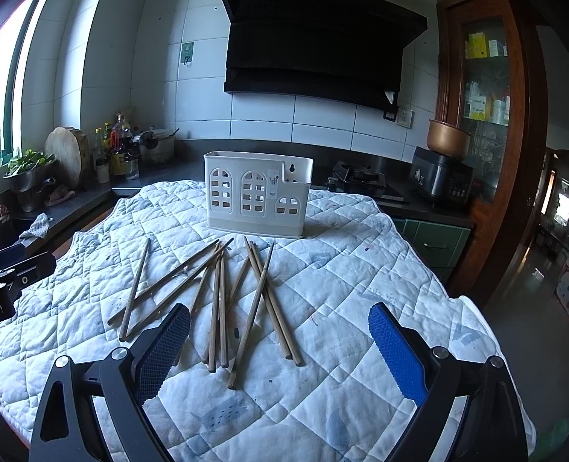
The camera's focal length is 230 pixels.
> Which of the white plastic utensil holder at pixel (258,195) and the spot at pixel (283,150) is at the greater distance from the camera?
The spot at pixel (283,150) is farther.
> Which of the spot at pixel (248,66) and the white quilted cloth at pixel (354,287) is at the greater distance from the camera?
The spot at pixel (248,66) is farther.
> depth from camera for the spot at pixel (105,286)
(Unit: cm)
The depth is 25.3 cm.
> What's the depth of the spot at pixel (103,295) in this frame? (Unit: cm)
Around 23.9 cm.
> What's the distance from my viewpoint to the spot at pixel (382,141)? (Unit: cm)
Around 115.3 cm.
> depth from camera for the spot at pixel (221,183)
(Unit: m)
0.396 m, roughly.
